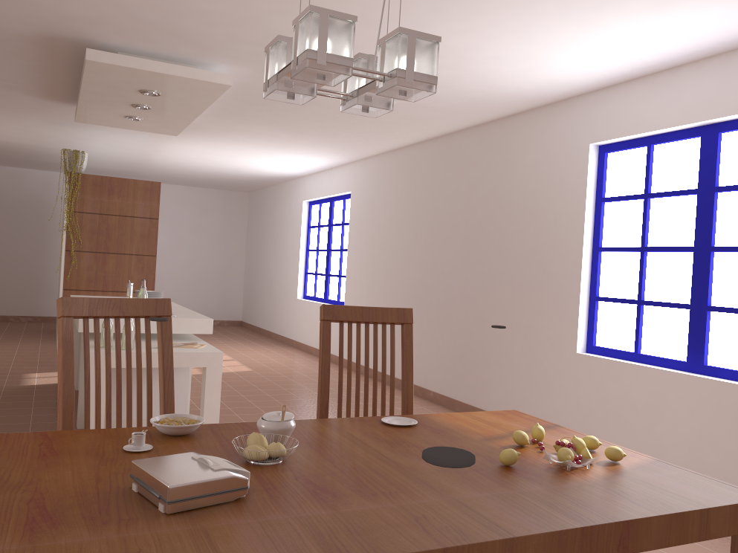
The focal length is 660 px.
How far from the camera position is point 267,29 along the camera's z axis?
145 inches

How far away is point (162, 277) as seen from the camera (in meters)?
11.7

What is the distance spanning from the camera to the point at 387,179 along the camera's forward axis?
23.7ft

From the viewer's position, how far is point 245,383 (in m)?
6.51

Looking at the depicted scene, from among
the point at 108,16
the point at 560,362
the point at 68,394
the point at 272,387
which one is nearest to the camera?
the point at 68,394

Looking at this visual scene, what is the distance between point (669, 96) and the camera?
393 centimetres

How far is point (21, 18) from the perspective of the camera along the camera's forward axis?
3.76 m

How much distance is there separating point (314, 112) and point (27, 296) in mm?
7491

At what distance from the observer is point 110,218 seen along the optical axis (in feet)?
22.6

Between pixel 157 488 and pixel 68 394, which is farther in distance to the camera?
pixel 68 394

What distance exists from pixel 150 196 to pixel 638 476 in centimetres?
640

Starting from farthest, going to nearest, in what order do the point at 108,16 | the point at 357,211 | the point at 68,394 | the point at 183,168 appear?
the point at 183,168, the point at 357,211, the point at 108,16, the point at 68,394

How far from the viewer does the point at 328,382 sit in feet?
7.28

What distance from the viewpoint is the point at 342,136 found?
653 centimetres

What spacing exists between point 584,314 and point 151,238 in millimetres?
4640

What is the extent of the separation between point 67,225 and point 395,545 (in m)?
6.52

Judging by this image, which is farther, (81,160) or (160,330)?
(81,160)

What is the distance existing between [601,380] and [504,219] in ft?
5.19

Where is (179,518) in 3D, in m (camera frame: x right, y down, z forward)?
(-0.33, 0.42, 1.14)

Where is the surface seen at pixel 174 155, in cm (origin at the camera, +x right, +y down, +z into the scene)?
(-249, -154, 842)

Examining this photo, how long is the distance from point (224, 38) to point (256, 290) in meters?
7.97

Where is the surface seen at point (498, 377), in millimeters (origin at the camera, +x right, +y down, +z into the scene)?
(1035, 812, 5277)

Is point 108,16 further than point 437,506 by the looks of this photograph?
Yes
